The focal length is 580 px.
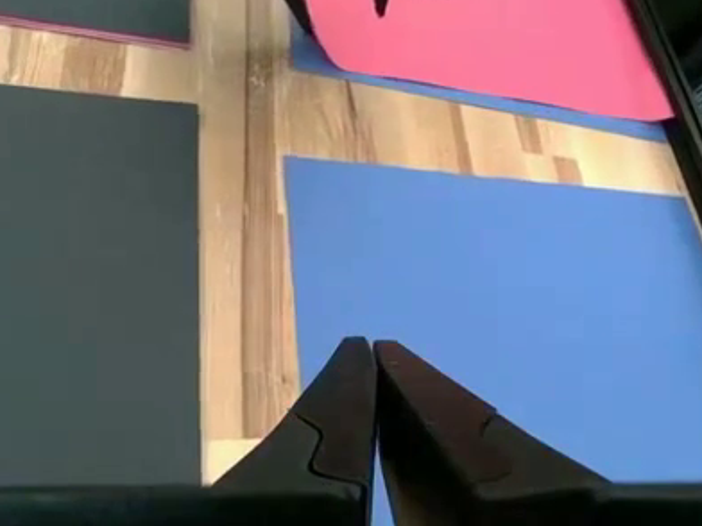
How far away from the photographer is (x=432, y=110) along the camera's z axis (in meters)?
0.395

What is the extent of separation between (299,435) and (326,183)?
28.0 centimetres

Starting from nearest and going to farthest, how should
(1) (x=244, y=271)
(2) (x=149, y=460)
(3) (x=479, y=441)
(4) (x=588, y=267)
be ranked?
(3) (x=479, y=441) → (2) (x=149, y=460) → (1) (x=244, y=271) → (4) (x=588, y=267)

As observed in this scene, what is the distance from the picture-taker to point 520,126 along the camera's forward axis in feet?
1.367

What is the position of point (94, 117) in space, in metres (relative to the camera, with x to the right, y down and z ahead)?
(-0.139, -0.079, 0.306)

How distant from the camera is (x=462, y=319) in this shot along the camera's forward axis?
32.9 cm

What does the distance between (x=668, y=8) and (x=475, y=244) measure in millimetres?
953

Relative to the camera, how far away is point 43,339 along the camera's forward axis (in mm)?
250

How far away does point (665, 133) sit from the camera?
469 millimetres

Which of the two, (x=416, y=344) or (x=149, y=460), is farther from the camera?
(x=416, y=344)

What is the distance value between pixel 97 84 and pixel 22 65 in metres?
0.040

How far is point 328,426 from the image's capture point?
0.069 metres

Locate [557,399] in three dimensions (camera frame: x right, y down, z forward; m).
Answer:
(0.114, 0.076, 0.326)

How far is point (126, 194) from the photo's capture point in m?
0.293

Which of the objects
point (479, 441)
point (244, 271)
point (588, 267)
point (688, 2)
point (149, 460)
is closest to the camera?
point (479, 441)

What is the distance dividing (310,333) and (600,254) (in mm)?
209

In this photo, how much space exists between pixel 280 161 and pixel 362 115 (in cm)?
7.1

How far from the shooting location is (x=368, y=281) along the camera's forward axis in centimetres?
31.9

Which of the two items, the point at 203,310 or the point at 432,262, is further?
the point at 432,262

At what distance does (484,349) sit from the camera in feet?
1.066

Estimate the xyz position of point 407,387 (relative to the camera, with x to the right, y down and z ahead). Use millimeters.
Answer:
(8, 18, 82)

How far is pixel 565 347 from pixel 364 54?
0.754ft
